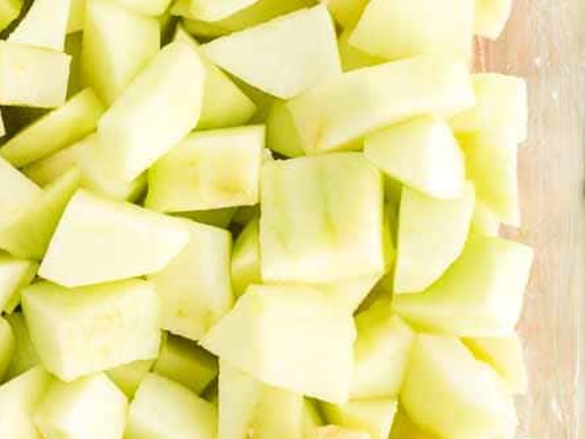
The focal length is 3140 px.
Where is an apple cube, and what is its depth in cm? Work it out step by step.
Position in the image: (380, 99)
Endpoints: (297, 123), (467, 76)
Span in the image = √((467 − 297)² + (123 − 76)²) = 176 px
Actual span ≈ 3.5 cm
Distance from the camera = focal length × actual span / span in the image = 3140 × 3.5 / 176 = 62.4 cm
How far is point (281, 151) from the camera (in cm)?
63.6
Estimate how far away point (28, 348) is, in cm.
63.4
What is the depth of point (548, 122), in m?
0.661
